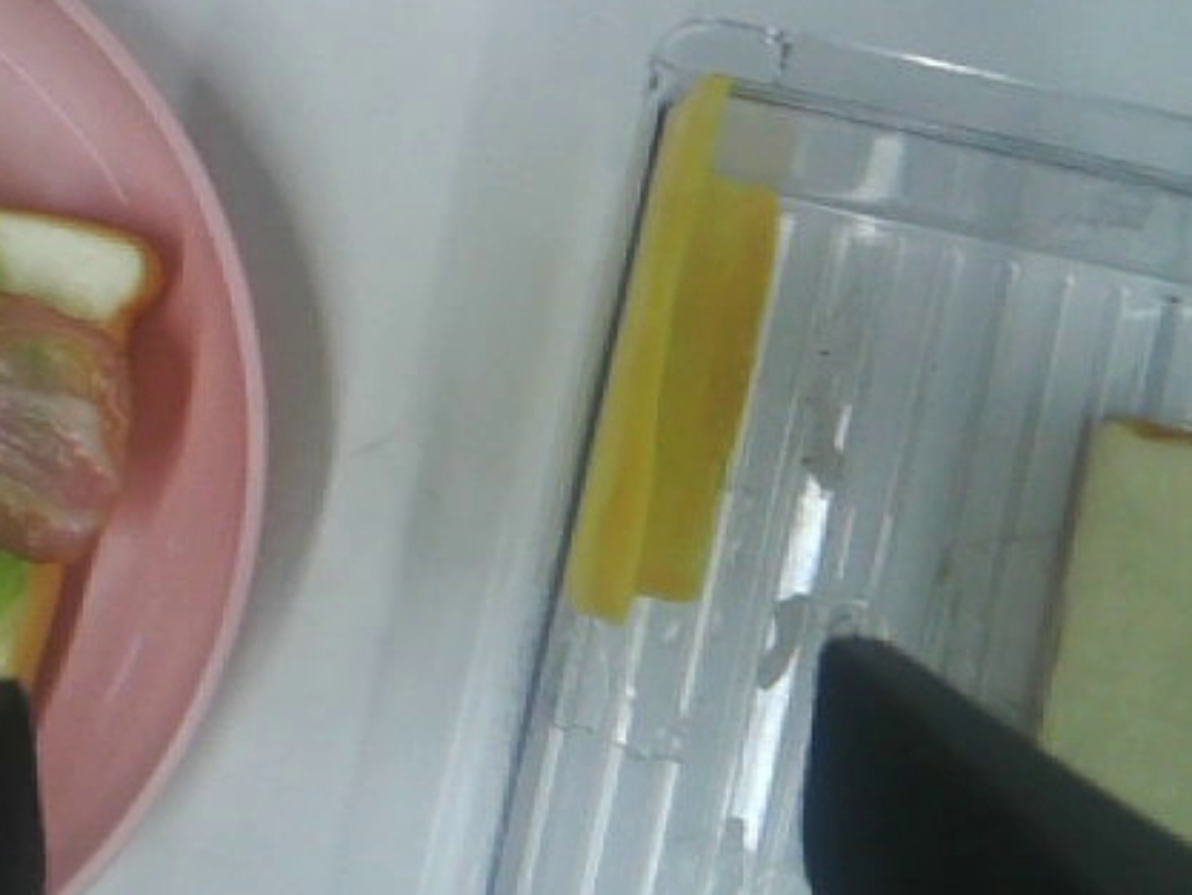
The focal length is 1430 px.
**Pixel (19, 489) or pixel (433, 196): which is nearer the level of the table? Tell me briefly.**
It's pixel (433, 196).

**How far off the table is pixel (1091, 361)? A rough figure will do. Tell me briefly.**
Its height is 0 centimeters.

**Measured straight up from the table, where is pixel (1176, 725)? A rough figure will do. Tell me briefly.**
Its height is 4 centimeters.

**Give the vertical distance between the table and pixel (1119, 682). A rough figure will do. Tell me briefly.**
Its height is 3 centimeters.

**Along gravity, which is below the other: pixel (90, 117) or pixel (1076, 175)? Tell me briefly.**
Pixel (90, 117) is lower.

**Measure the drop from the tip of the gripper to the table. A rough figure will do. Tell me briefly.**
The drop is 16 centimeters.

